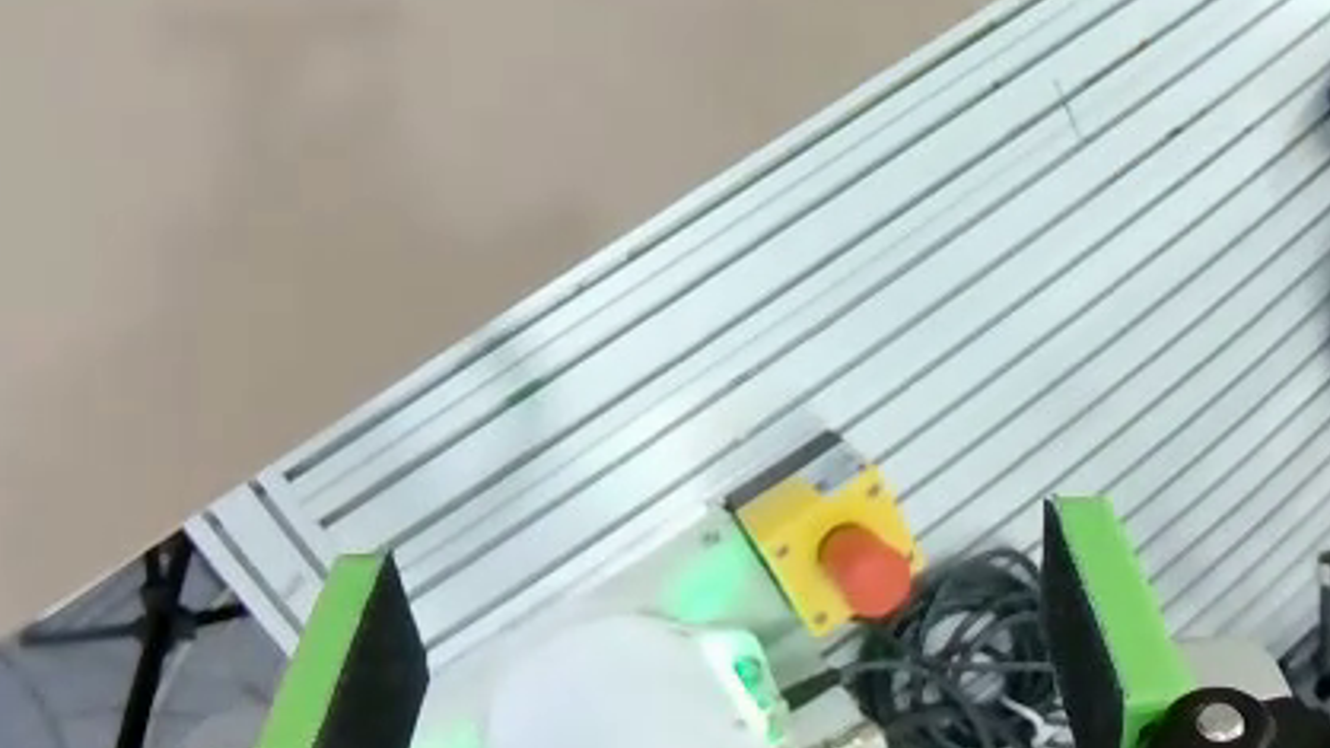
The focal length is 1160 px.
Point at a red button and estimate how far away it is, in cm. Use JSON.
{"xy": [873, 574], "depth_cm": 54.6}
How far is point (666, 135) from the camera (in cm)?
43.4
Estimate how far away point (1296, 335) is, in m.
0.743
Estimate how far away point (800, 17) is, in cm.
44.3
